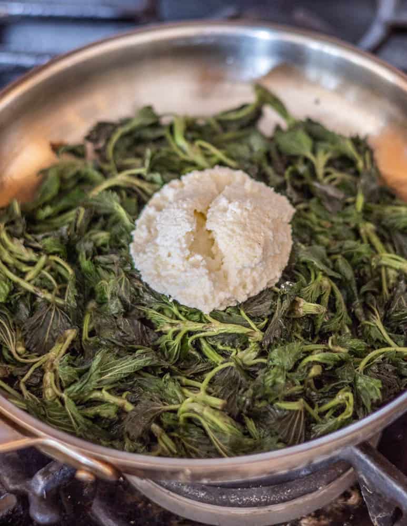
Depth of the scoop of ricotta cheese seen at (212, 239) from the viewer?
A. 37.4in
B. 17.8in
B.

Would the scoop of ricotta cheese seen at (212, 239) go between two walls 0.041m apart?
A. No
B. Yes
A.

